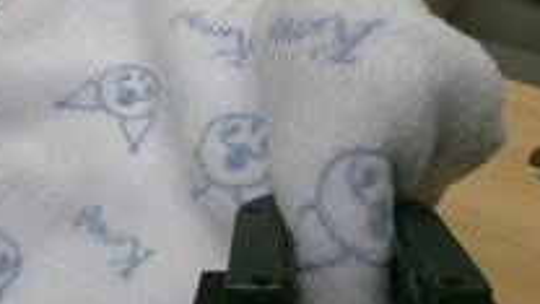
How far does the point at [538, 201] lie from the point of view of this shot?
Around 37.0cm.
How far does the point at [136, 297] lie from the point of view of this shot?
Around 10.5cm.
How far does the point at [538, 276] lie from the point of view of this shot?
Around 32.5cm.
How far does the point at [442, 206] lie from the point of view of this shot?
Around 37.2cm.
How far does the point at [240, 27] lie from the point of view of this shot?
Around 14.9cm.
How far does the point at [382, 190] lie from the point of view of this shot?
Around 8.7cm.
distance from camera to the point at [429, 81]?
Around 8.9cm.
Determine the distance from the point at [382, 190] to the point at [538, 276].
Around 28.5cm.
